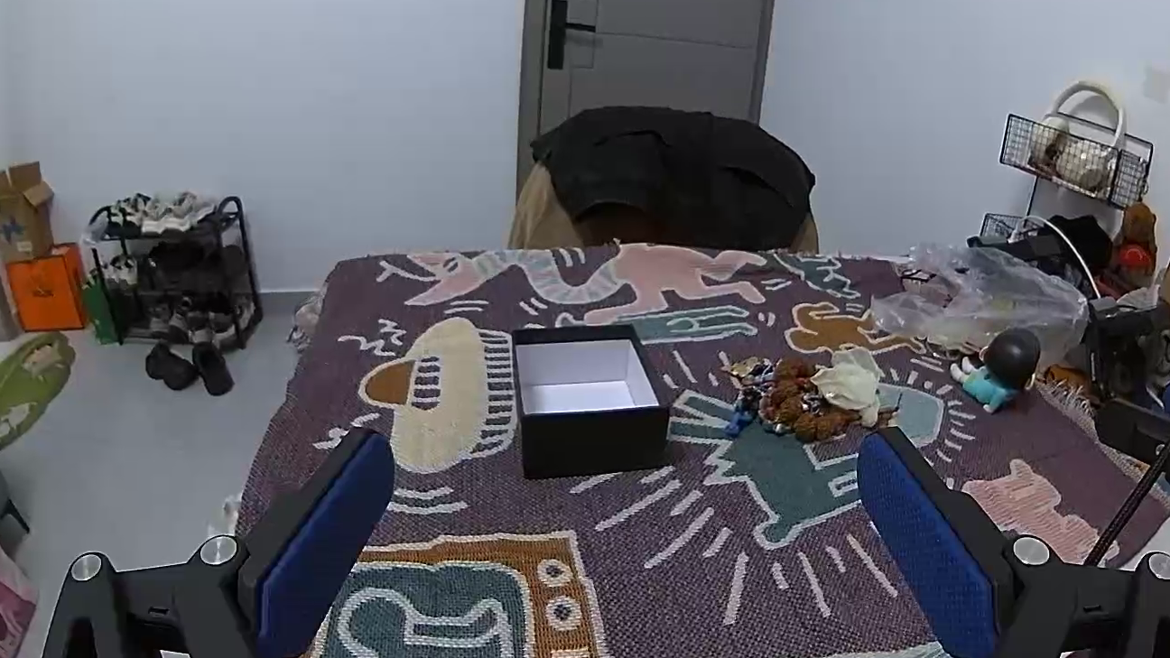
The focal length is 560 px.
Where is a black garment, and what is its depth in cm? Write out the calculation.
Pixel: (719, 184)
Opposite edges: (533, 154), (808, 196)
Size in pixels = sqrt((808 - 533)^2 + (196 - 154)^2) = 278 px
Actual size: about 47.8 cm
Distance = focal length * actual size / size in pixels = 560 * 47.8 / 278 = 96.3 cm
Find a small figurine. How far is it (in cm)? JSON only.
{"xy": [1011, 359], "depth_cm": 44.5}
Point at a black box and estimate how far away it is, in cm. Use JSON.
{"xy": [589, 429], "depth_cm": 36.6}
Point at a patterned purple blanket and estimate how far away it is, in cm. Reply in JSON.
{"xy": [690, 628], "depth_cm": 27.0}
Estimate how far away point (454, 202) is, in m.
1.875
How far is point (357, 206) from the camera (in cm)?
177.9
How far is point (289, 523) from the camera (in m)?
0.071
